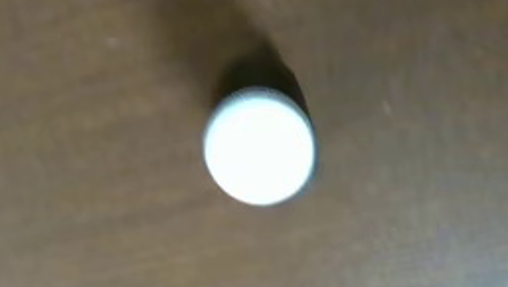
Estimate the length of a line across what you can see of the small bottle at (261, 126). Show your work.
Real size ≈ 2.9 cm
Edges: (204, 146), (307, 112)
Apparent size = √((307 − 204)² + (146 − 112)²) = 108 px
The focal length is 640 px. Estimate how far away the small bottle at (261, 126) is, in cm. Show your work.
Depth = focal length × real size / apparent size = 640 × 2.9 / 108 = 17.2 cm
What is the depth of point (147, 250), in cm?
29.9
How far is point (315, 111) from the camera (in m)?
0.279
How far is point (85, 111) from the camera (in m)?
0.296
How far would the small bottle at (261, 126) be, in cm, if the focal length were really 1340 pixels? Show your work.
Depth = focal length × real size / apparent size = 1340 × 2.9 / 108 = 36.0 cm
